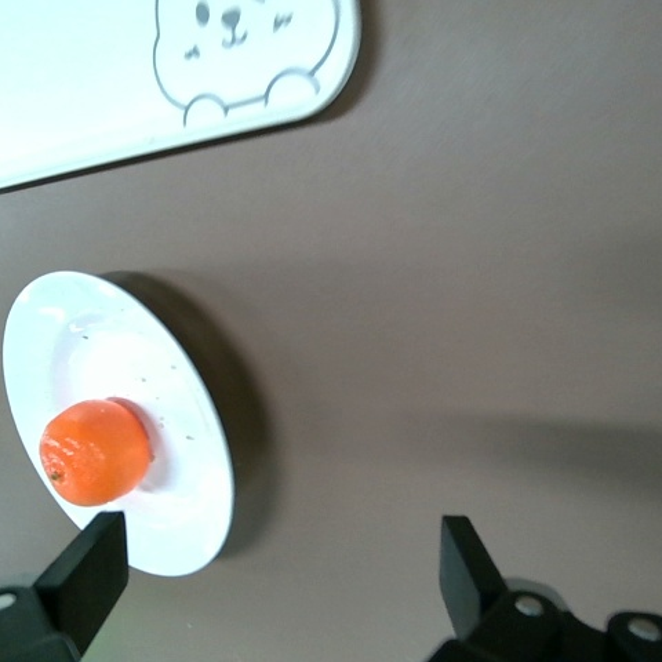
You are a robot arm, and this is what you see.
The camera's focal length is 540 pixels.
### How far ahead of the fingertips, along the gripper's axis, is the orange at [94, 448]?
about 17.8cm

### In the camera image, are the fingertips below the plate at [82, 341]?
yes

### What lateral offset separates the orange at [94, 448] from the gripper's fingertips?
left 13.5cm

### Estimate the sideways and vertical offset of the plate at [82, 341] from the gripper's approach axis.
left 15.9cm / up 2.9cm

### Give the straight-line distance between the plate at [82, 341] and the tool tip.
about 27.4cm

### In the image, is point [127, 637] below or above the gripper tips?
below

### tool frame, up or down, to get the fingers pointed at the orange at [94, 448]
down

